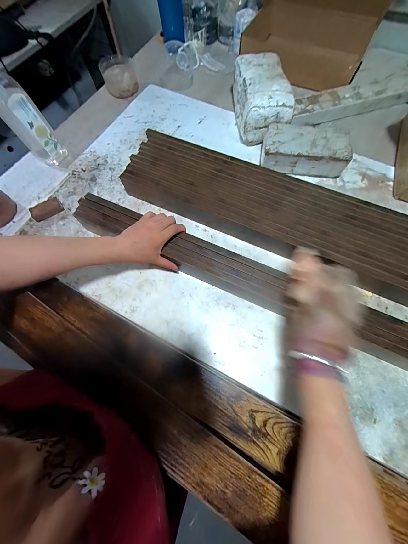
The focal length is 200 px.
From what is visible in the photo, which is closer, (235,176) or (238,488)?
(238,488)

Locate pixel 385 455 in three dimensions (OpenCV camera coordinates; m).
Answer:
(0.304, 0.307, 0.334)

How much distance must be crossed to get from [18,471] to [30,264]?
0.807 ft

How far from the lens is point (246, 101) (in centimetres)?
51.1

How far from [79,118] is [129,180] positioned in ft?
1.637

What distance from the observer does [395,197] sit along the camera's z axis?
0.509 metres

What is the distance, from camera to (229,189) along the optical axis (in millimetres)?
451

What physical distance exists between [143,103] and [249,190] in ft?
1.788

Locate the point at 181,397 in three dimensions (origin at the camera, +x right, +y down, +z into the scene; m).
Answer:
(-0.032, 0.180, 0.286)

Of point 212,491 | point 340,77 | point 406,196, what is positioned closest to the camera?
point 212,491

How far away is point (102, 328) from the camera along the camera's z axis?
315 mm

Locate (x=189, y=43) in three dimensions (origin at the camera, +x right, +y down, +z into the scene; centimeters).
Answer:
(-5.1, -83.7, 73.0)

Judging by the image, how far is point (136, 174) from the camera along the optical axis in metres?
0.480

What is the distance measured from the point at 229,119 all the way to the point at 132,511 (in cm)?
83.6

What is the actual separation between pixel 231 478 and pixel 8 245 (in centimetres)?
43.3

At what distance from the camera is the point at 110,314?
326mm

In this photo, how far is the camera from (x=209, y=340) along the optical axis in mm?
398

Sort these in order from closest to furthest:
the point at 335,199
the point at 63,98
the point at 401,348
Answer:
the point at 401,348
the point at 335,199
the point at 63,98

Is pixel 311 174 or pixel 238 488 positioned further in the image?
pixel 311 174

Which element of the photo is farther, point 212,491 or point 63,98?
point 63,98

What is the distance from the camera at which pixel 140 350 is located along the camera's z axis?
0.998 feet

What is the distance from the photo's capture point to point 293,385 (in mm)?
363

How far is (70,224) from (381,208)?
733mm
